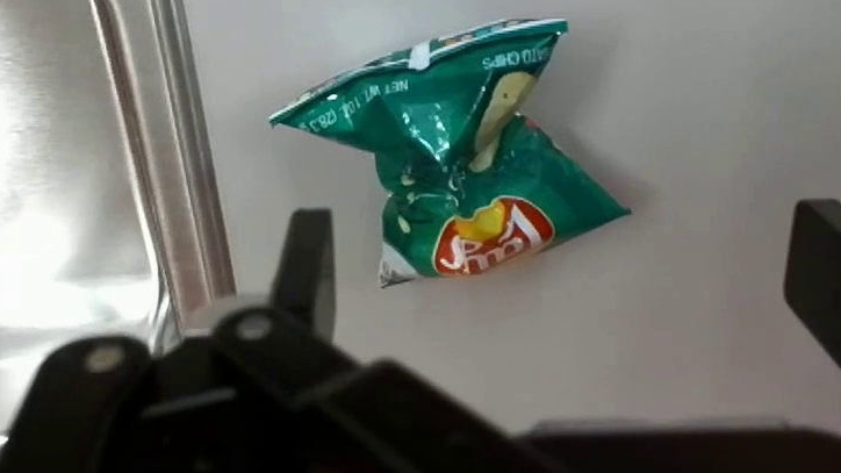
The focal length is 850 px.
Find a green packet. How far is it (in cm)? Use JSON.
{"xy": [494, 199], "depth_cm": 36.1}
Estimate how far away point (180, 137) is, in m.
0.408
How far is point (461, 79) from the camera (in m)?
0.335
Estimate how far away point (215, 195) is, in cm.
42.5
